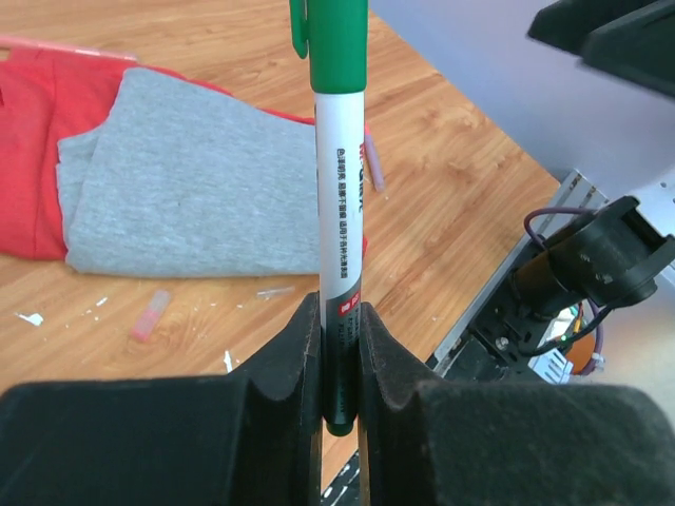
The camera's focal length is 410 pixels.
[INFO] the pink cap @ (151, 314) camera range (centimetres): 30.2
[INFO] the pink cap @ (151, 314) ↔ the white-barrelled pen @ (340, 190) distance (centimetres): 26.5
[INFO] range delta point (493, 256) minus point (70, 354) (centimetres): 21.0
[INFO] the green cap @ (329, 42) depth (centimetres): 7.1
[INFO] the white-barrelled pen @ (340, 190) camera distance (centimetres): 8.5
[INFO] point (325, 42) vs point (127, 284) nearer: point (325, 42)
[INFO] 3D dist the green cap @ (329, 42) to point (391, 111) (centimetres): 51.2
